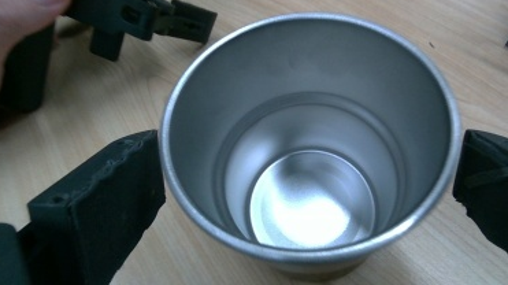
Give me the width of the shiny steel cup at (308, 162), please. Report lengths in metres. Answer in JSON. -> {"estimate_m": 0.08}
